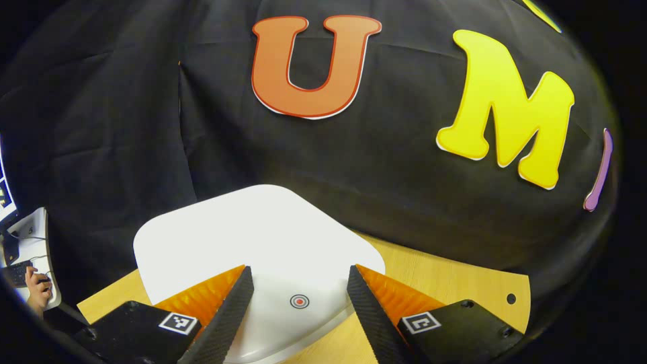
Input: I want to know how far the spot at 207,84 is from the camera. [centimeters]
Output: 47.8
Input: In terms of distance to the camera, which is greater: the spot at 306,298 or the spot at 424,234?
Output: spot at 424,234
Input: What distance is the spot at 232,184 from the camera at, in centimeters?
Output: 63.2
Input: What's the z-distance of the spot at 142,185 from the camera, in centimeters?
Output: 55.2
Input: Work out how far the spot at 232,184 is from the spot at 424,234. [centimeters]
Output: 58.0
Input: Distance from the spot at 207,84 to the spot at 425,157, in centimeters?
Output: 58.3
